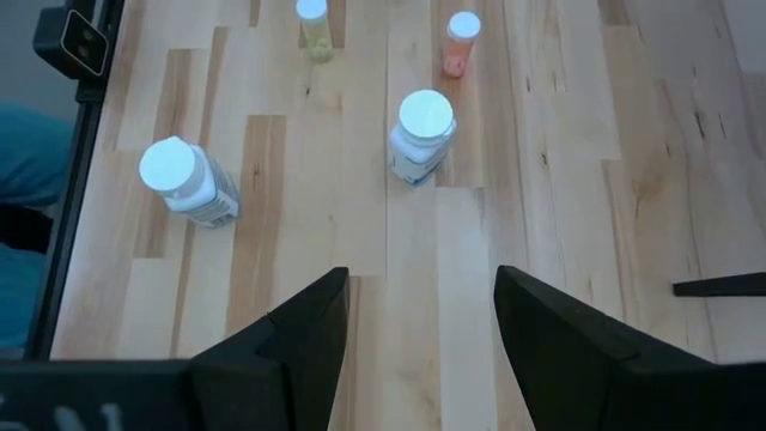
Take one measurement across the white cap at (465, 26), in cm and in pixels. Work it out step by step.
Actual size ≈ 2.7 cm
Edge pixels: (448, 26), (480, 26)
Size in the image = 480 - 448 = 32 px
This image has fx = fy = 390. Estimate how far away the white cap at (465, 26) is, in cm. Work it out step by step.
Distance from the camera = focal length · actual size / size in the image = 390 · 2.7 / 32 = 32.9 cm
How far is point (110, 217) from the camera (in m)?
0.344
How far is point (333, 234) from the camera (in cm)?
34.0
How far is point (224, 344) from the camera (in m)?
0.064
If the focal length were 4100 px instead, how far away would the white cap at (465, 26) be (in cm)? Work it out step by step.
Distance from the camera = focal length · actual size / size in the image = 4100 · 2.7 / 32 = 345.9 cm
